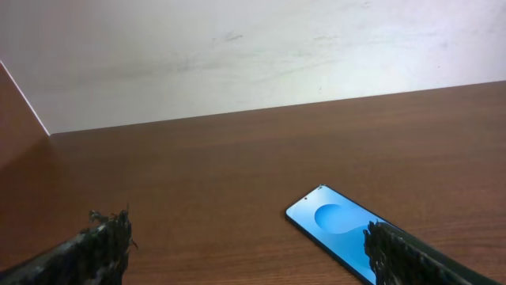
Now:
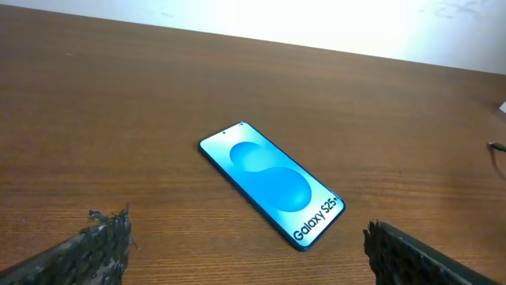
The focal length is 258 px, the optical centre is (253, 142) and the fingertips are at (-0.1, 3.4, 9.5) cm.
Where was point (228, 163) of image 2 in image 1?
[314, 227]
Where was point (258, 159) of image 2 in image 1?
[343, 220]
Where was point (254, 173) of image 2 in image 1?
[341, 235]
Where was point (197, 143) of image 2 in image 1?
[283, 212]
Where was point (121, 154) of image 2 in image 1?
[222, 230]
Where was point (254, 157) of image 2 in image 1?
[338, 218]
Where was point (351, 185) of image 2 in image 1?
[454, 237]
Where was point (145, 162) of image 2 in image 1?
[242, 235]
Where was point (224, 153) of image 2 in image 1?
[309, 218]
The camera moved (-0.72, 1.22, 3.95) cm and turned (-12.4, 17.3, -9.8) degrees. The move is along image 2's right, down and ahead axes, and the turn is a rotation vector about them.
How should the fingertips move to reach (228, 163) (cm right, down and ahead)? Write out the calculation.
Match in image 1: (314, 227)
Lens distortion: small
Corrected for the turn = (314, 227) rotated by (12.4, -17.3, 9.8) degrees = (224, 169)
Disparity in y = 169 - 163 = 6 px, too small to triangulate
Depth: about 27.5 cm
Right of the camera = (x - centre x) * depth / focal length = (228 - 253) * 27.5 / 258 = -2.7 cm
Down from the camera = (y - centre y) * depth / focal length = (163 - 142) * 27.5 / 258 = 2.2 cm
From the fingertips = (right, down, depth) - fingertips = (-2.7, 2.2, 27.5) - (-0.1, 3.4, 9.5) = (-2.6, -1.2, 18.0) cm
Between the fingers? no
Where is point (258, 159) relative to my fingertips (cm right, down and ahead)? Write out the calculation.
Match in image 1: (343, 220)
Lens distortion: small
Corrected for the turn = (343, 220) rotated by (12.4, -17.3, 9.8) degrees = (251, 166)
Disparity in x = 251 - 258 = -7 px, too small to triangulate
Depth: about 28.7 cm
Right of the camera = (x - centre x) * depth / focal length = (258 - 253) * 28.7 / 258 = 0.6 cm
Down from the camera = (y - centre y) * depth / focal length = (159 - 142) * 28.7 / 258 = 1.9 cm
From the fingertips = (right, down, depth) - fingertips = (0.6, 1.9, 28.7) - (-0.1, 3.4, 9.5) = (0.7, -1.5, 19.2) cm
Between the fingers? no
